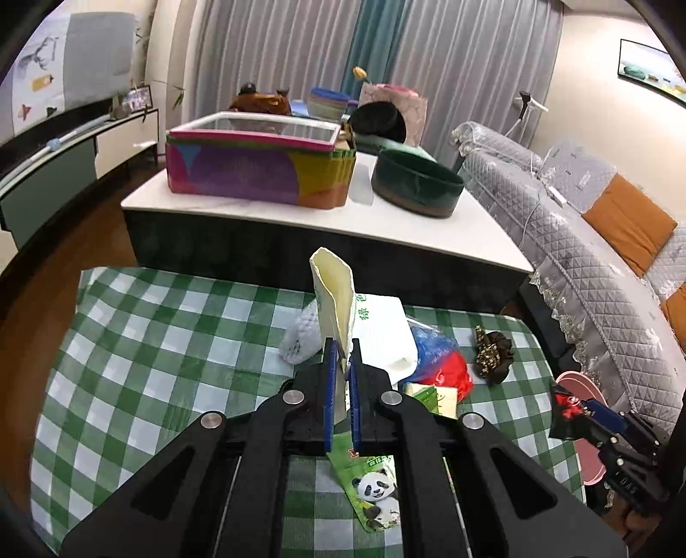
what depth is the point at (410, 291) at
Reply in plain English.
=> Around 34.1 cm.
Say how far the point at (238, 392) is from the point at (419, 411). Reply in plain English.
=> Just about 20.9 cm.
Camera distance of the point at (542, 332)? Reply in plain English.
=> 76.0 cm, roughly.
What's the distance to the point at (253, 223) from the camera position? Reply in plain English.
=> It's roughly 27.3 cm from the lens.
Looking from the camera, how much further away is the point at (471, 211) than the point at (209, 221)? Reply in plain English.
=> The point at (471, 211) is 16.5 cm farther back.
